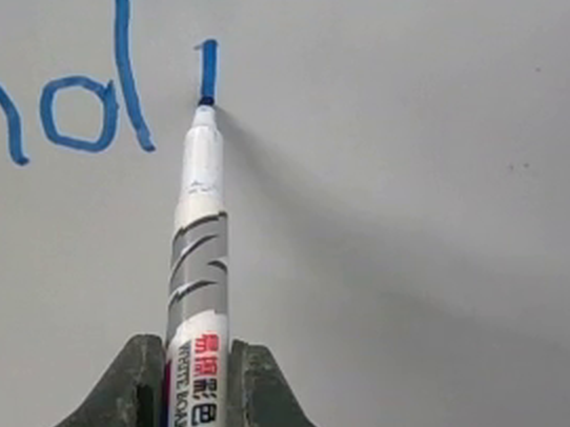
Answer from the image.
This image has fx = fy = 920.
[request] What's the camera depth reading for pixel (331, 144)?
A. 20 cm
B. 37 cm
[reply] A.
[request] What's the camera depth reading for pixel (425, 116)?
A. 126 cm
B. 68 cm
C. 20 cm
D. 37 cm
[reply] C.
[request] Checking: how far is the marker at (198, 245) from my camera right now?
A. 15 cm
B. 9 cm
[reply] A.
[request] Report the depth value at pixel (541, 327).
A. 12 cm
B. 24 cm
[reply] B.
